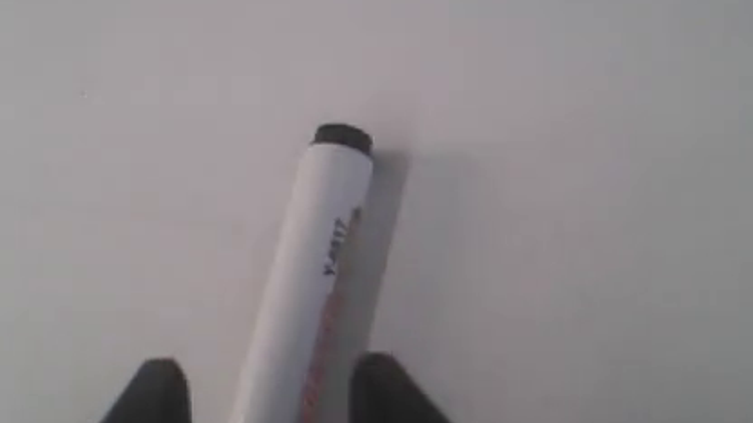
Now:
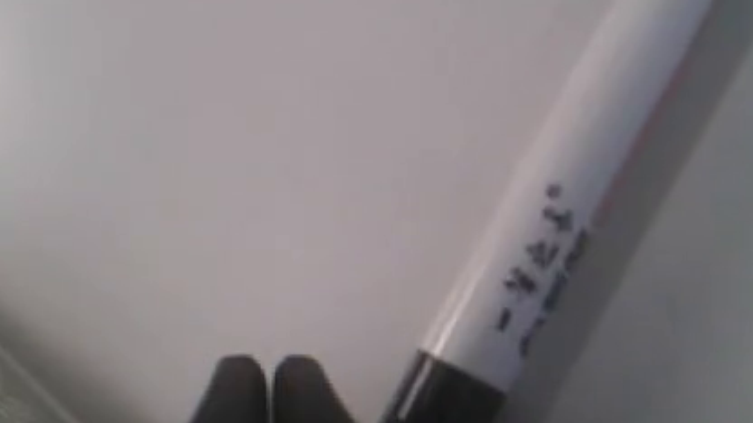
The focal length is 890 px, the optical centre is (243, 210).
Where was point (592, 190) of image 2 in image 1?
out of view
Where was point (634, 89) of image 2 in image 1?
[282, 391]
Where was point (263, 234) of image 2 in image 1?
out of view
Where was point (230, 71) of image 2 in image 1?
out of view
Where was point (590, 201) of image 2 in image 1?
out of view
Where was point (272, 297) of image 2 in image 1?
out of view
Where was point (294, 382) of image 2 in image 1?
on the gripper
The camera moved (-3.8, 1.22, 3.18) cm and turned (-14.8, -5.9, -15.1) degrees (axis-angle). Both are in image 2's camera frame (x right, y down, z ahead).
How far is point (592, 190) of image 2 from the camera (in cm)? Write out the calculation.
Match in image 1: out of view, so can't triangulate
Depth ≈ 13.2 cm
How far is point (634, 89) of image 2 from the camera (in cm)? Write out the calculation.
Match in image 1: (282, 391)
Lens distortion: small
Without the rotation = (282, 391) rotated by (14.8, 5.9, 15.1) degrees = (354, 177)
Parallax in x = 354 - 634 = -280 px
Pixels from centre = 354 - 243 = 111 px
Depth = (focal length · move right - pixels from centre · move ahead) / parallax = (890 · (-3.8) - 111 · 3.18) / (-280) = (-3382 - 352.98) / (-280) = -3734.98 / (-280) = 13.3 cm
